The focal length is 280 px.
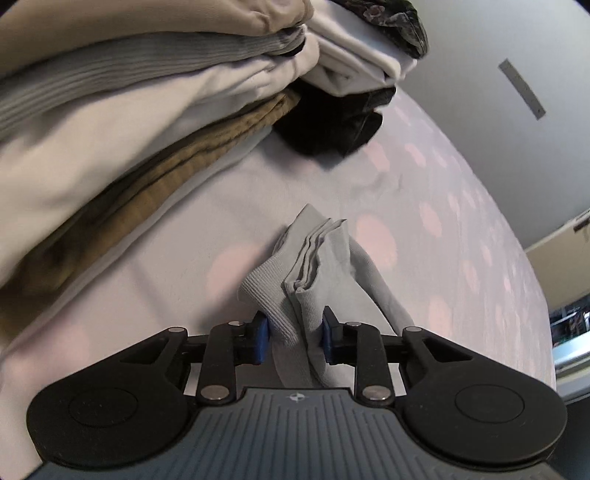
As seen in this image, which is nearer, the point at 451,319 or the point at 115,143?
the point at 115,143

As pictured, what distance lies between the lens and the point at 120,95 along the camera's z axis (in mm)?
78

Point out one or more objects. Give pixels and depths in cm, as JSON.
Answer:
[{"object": "dotted bedsheet", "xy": [442, 191], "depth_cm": 54.7}]

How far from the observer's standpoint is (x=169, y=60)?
0.283ft

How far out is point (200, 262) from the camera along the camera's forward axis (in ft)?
0.67

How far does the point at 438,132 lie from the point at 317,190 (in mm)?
791

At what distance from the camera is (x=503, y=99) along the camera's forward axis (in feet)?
3.67

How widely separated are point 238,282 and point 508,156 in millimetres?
1849

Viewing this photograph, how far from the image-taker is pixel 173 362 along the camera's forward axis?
75mm

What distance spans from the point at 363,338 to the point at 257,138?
0.799ft

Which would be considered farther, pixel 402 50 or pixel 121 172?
pixel 402 50

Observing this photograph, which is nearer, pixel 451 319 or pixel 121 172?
pixel 121 172

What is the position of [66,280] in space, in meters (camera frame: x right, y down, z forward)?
(-0.120, 0.017, 0.107)

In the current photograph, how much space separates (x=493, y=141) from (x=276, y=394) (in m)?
1.88

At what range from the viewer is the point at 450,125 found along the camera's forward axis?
138.8 centimetres

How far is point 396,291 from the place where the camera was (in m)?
0.31

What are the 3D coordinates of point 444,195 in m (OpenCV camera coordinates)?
(0.326, -0.117, 0.540)

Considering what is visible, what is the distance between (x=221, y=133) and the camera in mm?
177
